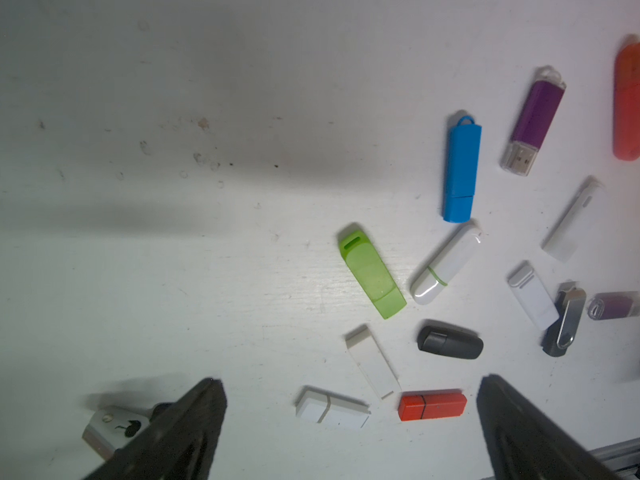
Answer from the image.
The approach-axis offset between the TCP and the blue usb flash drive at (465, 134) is 3.5 in.
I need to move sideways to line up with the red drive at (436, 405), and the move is 2.5 in to the right.
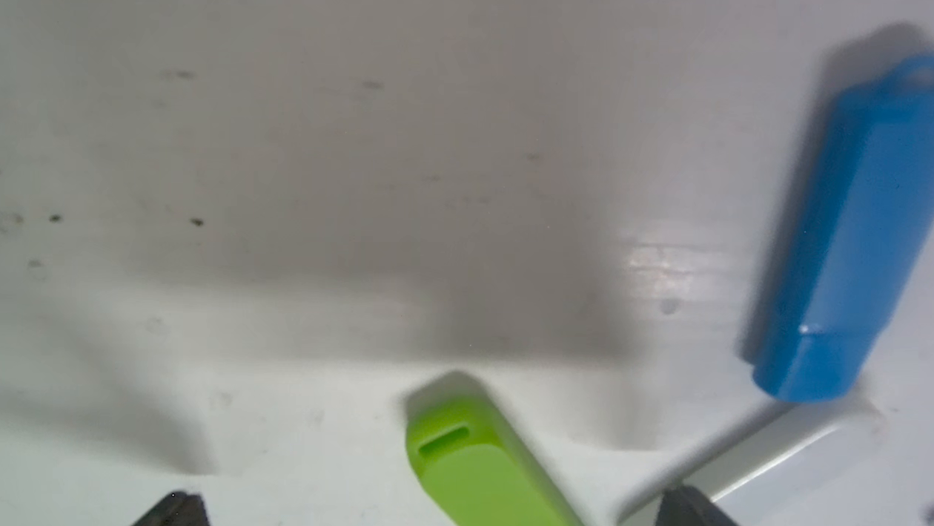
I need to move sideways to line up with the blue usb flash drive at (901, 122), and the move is 2.4 in to the right.
